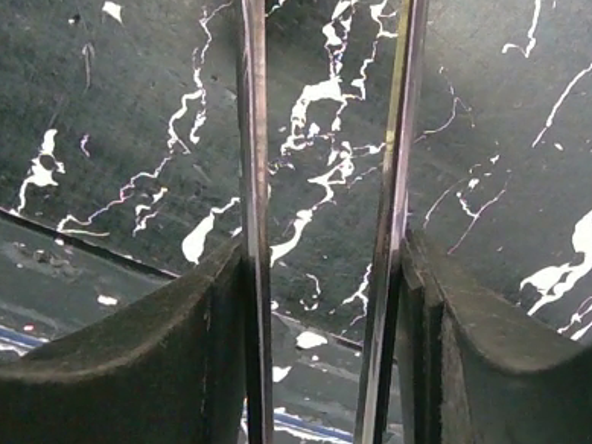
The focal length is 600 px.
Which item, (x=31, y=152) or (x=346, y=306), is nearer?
(x=31, y=152)

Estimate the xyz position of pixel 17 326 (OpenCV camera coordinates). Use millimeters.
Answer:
(-125, 46, 288)

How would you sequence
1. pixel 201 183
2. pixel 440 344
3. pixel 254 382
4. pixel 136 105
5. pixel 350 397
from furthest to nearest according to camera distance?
pixel 350 397 → pixel 201 183 → pixel 136 105 → pixel 254 382 → pixel 440 344

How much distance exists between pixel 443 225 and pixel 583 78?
0.267 ft

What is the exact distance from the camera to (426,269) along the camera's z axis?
11.0 cm

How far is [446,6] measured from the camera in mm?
192

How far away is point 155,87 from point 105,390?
0.175 meters

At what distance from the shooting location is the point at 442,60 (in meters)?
0.203

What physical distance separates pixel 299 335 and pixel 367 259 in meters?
0.058

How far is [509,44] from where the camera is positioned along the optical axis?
200mm

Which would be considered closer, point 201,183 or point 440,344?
point 440,344

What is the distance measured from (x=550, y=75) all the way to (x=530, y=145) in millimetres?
30

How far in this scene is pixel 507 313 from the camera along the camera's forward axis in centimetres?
8.8

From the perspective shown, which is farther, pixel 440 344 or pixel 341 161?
pixel 341 161

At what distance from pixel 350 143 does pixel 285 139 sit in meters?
0.025

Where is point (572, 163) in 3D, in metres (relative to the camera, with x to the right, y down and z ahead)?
(0.112, -0.023, 0.230)

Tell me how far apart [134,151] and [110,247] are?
0.161 feet

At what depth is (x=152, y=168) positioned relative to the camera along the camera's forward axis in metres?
0.232

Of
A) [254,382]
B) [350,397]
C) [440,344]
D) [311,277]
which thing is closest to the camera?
[440,344]

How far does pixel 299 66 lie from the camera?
206 millimetres

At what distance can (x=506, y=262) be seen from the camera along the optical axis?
26.3cm

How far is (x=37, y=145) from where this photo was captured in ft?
0.742

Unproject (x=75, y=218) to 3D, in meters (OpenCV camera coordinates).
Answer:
(-0.086, -0.002, 0.247)
